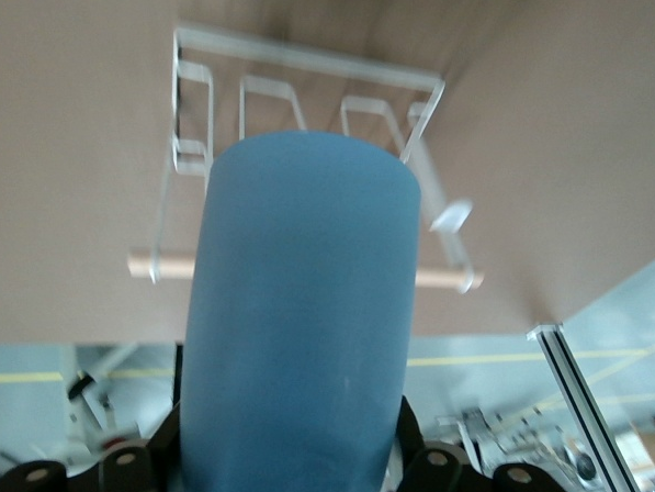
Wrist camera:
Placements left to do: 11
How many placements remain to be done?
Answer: There are 11 placements left to do.
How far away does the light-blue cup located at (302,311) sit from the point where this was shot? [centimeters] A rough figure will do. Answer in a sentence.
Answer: I'd estimate 10 cm.
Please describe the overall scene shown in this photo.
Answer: A large, smooth blue cylindrical object fills the centre of the view, with dark gripper parts at the bottom edge. Behind it, a white wire rack with a wooden rod rests on a brown surface. Beyond the surface, a pale floor with yellow lines and some blurred equipment can be seen.
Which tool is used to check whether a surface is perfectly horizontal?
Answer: A spirit level
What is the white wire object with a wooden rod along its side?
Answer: A wire rack
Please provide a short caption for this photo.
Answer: Wrist-camera view over a tabletop
